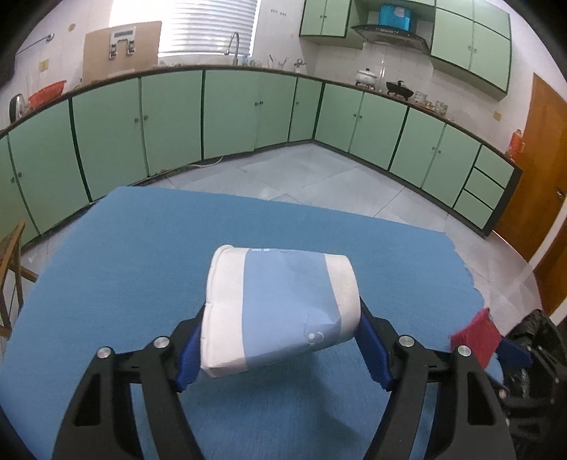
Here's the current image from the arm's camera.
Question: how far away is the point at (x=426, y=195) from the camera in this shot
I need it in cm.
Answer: 160.8 cm.

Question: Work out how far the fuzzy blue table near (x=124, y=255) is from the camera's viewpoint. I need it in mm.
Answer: 183 mm.

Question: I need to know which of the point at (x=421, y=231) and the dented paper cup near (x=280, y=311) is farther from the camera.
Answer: The point at (x=421, y=231).

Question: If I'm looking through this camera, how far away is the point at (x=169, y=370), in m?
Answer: 0.059 m.

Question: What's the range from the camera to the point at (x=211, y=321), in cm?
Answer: 8.8 cm.

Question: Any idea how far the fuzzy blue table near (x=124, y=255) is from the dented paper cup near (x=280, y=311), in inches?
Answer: 7.5 in.

